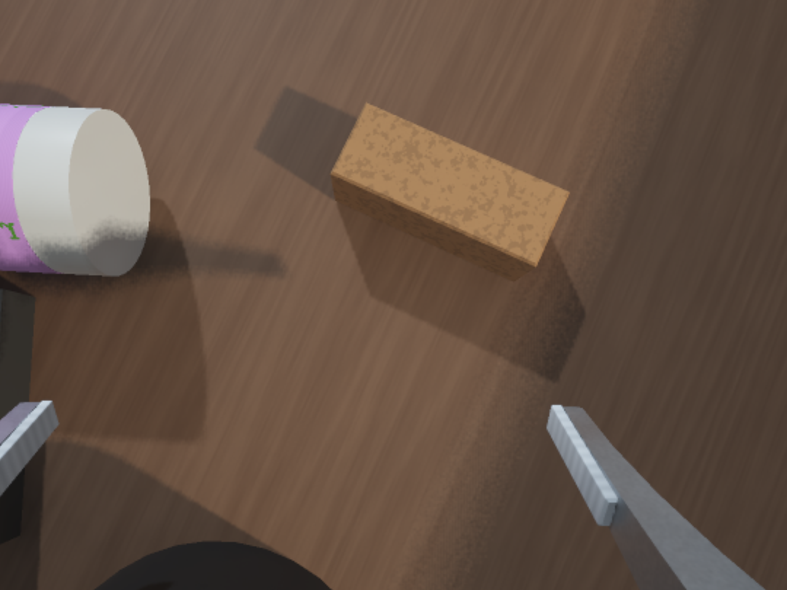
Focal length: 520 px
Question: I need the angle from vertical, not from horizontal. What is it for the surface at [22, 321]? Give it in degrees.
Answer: 0°

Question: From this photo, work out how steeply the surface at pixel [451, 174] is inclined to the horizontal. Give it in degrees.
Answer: 0°

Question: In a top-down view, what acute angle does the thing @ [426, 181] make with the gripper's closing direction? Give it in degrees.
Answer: 25°

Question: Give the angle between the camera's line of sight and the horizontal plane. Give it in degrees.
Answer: 80°

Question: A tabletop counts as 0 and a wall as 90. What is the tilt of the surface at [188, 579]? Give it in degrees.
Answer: 90°

